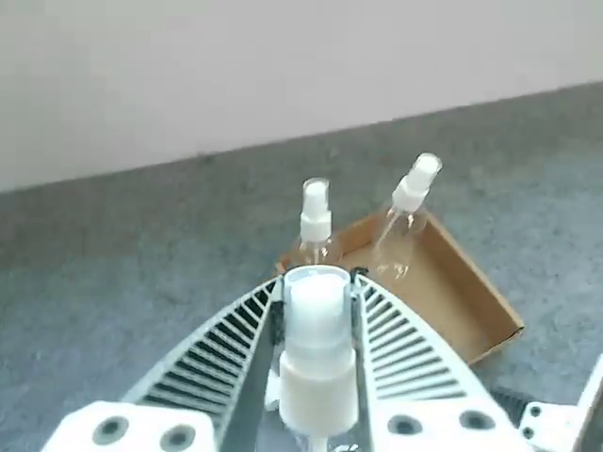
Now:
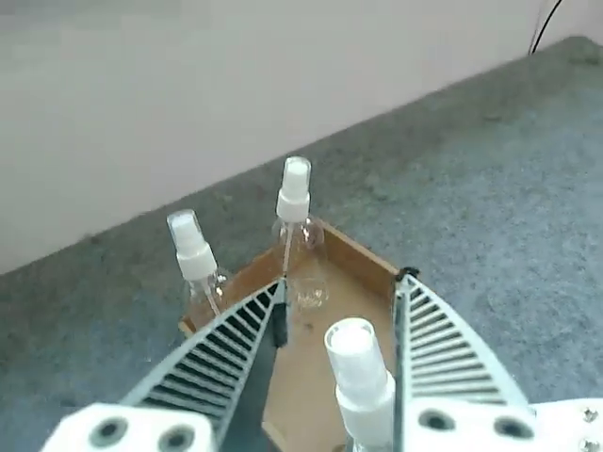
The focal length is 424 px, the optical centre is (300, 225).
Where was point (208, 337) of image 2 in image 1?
on the gripper
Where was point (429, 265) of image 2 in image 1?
[507, 270]
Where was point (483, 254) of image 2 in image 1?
[564, 274]
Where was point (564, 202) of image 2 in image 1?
out of view
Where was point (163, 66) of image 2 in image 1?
[311, 16]
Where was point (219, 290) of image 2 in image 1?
[324, 251]
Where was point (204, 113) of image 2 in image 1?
[333, 67]
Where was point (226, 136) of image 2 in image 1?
[345, 91]
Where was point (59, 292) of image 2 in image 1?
[172, 200]
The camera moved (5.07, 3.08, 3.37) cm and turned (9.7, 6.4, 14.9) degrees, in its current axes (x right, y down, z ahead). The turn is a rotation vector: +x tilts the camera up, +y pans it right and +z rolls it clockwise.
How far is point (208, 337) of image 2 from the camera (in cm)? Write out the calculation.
In image 1: it moves with the camera, so can't triangulate
Depth ≈ 10.7 cm
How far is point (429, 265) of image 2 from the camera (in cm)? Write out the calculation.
In image 1: (507, 270)
Lens distortion: small
With the camera's turn undone = (507, 270) rotated by (-9.7, -6.4, -14.9) degrees = (469, 292)
Shift in x = 469 − 429 = 40 px
Pixels from centre = 469 − 300 = 169 px
Depth = (focal length × move right − pixels from centre × move ahead) ÷ shift = (424 × 5.07 − 169 × 3.37) ÷ 40 = (2149.68 − 569.53) ÷ 40 = 1580.15 ÷ 40 = 39.5 cm
